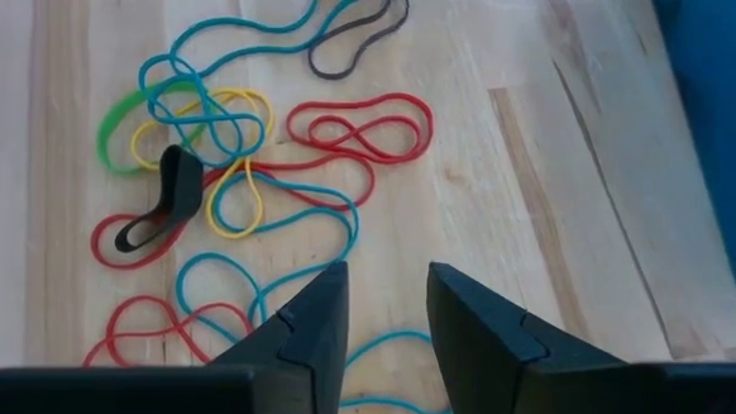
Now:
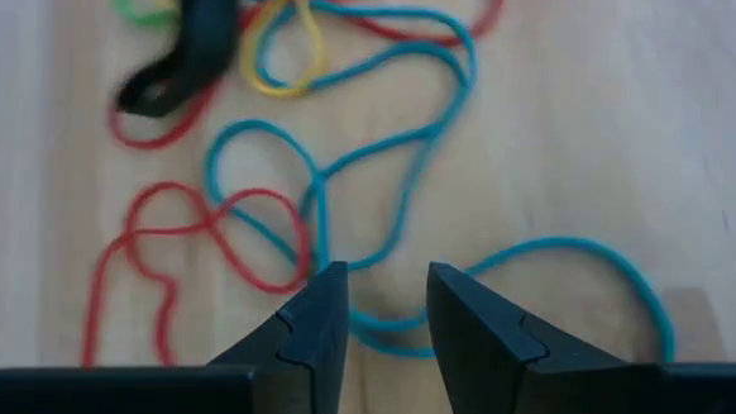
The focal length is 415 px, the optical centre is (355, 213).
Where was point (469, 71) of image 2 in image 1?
[355, 227]
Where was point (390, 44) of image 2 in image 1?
[306, 207]
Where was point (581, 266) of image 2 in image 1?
[418, 347]
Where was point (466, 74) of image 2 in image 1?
[353, 229]
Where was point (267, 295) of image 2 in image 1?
hidden
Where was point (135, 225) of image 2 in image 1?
[116, 330]
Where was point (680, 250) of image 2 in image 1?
hidden
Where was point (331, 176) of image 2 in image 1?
[268, 293]
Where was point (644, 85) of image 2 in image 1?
[448, 241]
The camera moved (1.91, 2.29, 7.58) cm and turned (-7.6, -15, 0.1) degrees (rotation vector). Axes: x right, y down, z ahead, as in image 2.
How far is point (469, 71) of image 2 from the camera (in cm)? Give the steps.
Same point in image 1: (355, 227)
Lens distortion: small
Without the rotation = (355, 227) rotated by (7.6, 15, -0.1) degrees = (467, 171)
Parallax in y = 171 - 71 = 100 px
Pixels from centre = 171 - 213 = -42 px
Depth = (focal length × move down - pixels from centre × move ahead) / parallax = (415 × 2.29 - (-42) × 7.58) / 100 = (950.35 - (-318.36)) / 100 = 1268.71 / 100 = 12.7 cm
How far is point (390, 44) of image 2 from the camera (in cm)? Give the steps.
Same point in image 1: (306, 207)
Lens distortion: small
Without the rotation = (306, 207) rotated by (7.6, 15, -0.1) degrees = (415, 151)
Parallax in y = 151 - 44 = 107 px
Pixels from centre = 151 - 213 = -62 px
Depth = (focal length × move down - pixels from centre × move ahead) / parallax = (415 × 2.29 - (-62) × 7.58) / 107 = (950.35 - (-469.96)) / 107 = 1420.31 / 107 = 13.3 cm
